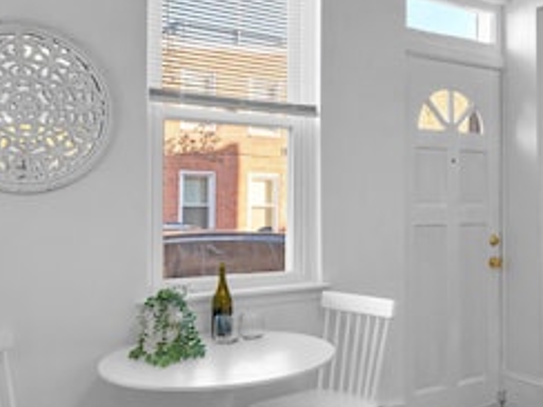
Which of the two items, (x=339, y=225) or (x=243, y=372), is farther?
(x=339, y=225)

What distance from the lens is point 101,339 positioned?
110 inches

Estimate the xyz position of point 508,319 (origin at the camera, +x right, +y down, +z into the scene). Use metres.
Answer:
(1.48, 0.72, 3.89)

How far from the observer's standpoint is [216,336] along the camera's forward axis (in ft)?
9.17

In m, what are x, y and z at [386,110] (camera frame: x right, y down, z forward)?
(0.62, -0.50, 3.44)

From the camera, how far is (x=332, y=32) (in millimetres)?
3293

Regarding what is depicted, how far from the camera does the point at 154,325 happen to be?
2.58 meters

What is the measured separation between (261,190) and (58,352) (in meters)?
1.11

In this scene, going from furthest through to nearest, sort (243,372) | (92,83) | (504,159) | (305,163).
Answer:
(504,159), (305,163), (92,83), (243,372)

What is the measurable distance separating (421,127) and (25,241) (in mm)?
2091

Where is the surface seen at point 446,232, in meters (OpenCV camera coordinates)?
(1.03, 0.17, 3.72)

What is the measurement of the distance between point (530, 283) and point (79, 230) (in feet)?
8.23

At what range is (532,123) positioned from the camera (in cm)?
371

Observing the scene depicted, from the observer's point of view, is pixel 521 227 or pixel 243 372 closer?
pixel 243 372

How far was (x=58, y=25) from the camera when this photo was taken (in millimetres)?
2713

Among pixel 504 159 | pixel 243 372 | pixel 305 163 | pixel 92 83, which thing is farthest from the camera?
pixel 504 159

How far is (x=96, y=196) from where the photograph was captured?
2780 millimetres

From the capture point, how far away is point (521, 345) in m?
3.79

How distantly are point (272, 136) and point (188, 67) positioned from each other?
0.51 metres

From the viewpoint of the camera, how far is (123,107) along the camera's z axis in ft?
9.29

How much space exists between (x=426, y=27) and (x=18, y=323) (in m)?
2.54

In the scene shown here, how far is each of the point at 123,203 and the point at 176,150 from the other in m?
0.35
